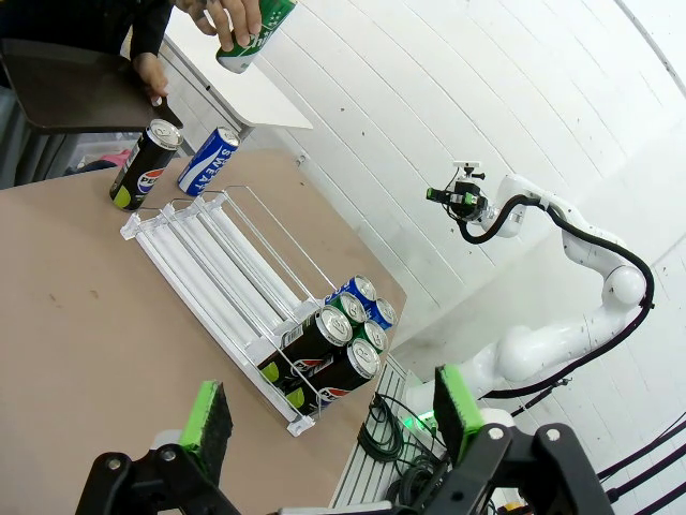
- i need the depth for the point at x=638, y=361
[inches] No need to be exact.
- 72 inches
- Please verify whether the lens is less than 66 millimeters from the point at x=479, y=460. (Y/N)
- N
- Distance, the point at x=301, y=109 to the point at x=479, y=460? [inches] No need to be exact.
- 85 inches
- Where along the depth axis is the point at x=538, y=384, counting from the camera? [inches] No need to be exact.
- 34 inches
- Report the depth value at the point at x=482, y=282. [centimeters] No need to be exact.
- 198 centimeters
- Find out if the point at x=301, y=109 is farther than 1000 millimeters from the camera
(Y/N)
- Y
